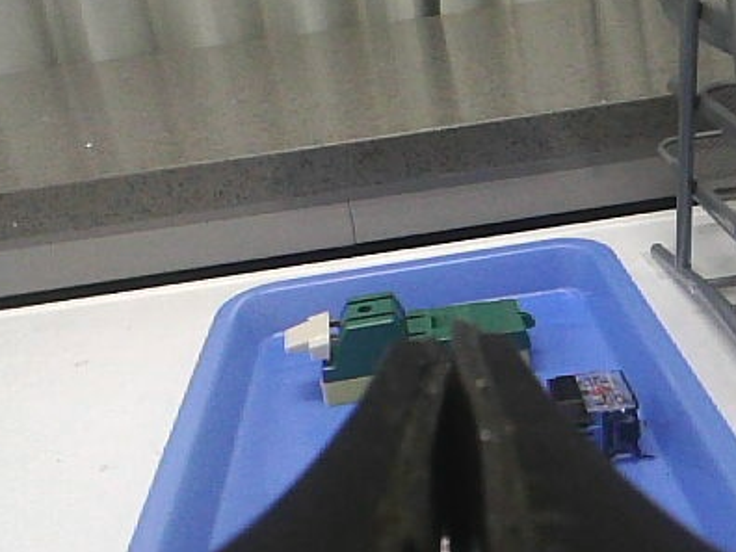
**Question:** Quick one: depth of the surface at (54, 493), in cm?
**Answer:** 51.8 cm

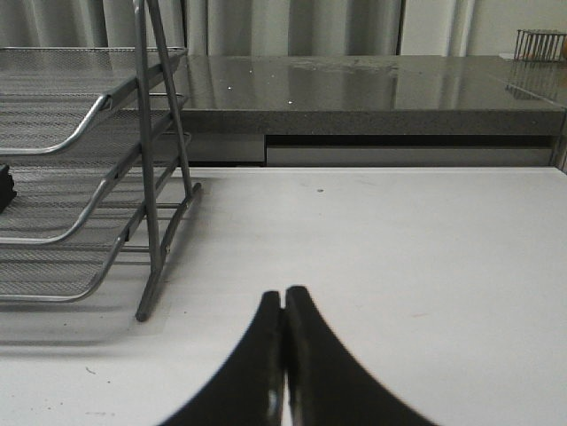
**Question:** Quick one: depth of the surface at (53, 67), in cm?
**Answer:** 59.0 cm

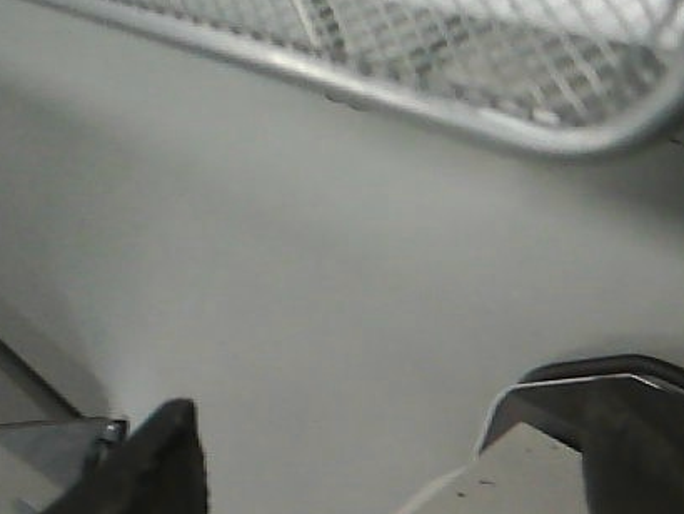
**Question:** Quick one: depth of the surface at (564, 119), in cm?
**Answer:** 15.2 cm

